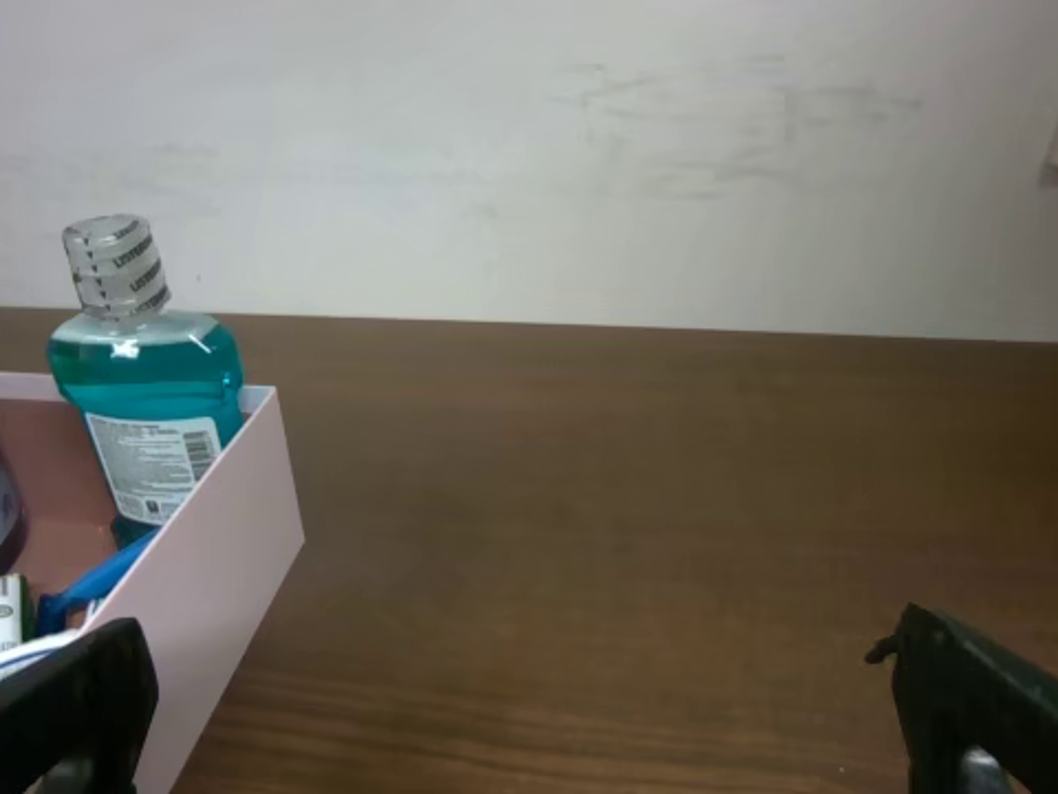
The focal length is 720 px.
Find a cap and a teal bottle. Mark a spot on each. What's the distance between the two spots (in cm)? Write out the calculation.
Cap: at (113, 256), depth ≈ 26.7 cm
Teal bottle: at (146, 367), depth ≈ 28.1 cm
Offset across the image ≈ 4.1 cm
Depth offset = 28.1 - 26.7 = 1.4 cm
Total distance = √(offset across the image² + depth offset²) = √(4.1² + 1.4²) = 4.3 cm
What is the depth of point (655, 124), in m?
0.538
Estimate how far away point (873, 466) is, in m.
0.429
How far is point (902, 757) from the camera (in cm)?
8.4
